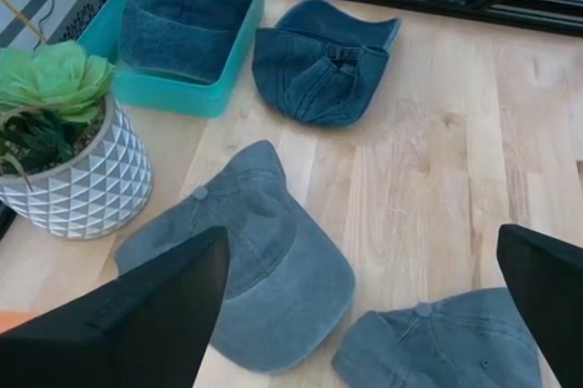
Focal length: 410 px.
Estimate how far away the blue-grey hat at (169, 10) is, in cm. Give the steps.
Actual span ≈ 15.4 cm
Opposite edges: (124, 10), (246, 10)
Span in the image = 246 - 124 = 122 px
Distance from the camera = focal length * actual span / span in the image = 410 * 15.4 / 122 = 51.8 cm
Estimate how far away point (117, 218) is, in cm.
40.9
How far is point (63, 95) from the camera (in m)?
0.324
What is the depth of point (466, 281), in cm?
42.2
